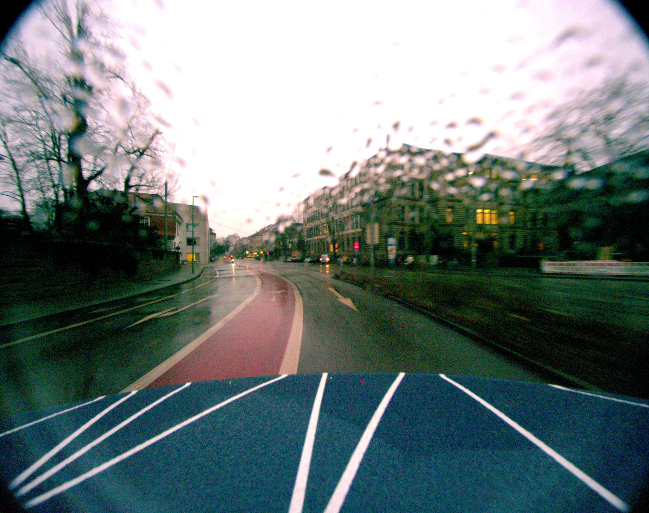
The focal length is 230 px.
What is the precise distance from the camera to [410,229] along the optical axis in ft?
129

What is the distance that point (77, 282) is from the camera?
1090 cm

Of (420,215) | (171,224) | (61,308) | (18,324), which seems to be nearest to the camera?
(18,324)

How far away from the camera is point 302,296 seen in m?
9.75

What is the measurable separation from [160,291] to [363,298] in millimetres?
11416

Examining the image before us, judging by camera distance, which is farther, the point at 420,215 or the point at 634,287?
the point at 420,215

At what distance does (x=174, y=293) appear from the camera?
1230 centimetres

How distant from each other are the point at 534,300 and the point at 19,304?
16717mm

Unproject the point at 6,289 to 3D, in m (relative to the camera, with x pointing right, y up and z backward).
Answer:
(-11.66, -1.13, -8.32)

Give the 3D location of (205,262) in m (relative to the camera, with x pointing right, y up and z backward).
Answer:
(-28.69, -0.79, -54.35)

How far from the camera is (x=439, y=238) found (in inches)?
1347

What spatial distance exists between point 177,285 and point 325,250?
154 ft

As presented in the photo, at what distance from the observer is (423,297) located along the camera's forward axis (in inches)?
270

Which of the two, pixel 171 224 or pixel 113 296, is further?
pixel 171 224

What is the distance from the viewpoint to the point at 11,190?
57.6ft

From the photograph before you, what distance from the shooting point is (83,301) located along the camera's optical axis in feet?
31.0

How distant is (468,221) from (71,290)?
5056cm

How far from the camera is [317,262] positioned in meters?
52.4

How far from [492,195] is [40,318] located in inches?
2220

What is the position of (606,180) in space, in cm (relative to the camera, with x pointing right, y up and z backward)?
(2902, 804, -2353)

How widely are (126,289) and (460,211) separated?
46297mm

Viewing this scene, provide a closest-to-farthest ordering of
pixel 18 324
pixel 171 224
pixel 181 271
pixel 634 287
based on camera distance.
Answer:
pixel 18 324, pixel 634 287, pixel 181 271, pixel 171 224

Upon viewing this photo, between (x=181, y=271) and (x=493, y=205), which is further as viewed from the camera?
(x=493, y=205)
